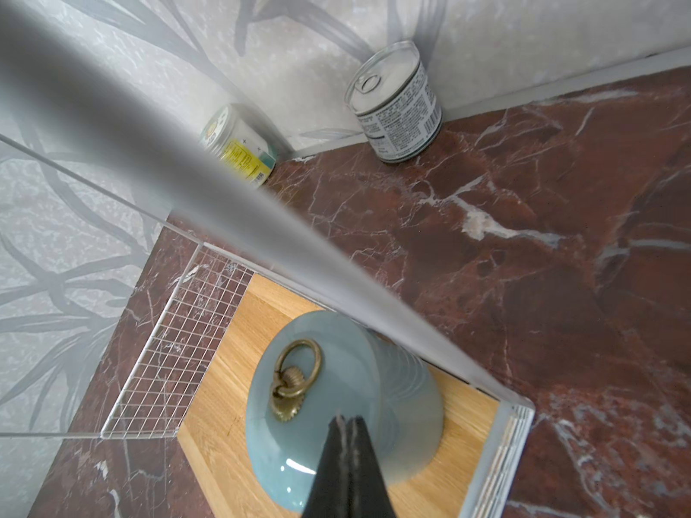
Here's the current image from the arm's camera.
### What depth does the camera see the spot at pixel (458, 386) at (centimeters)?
18 centimeters

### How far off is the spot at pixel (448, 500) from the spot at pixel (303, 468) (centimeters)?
10 centimeters

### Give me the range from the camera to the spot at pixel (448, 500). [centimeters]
16 centimeters

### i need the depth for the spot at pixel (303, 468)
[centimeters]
12 centimeters

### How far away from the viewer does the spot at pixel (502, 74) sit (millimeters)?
255 millimeters

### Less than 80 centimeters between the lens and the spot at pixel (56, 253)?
Yes

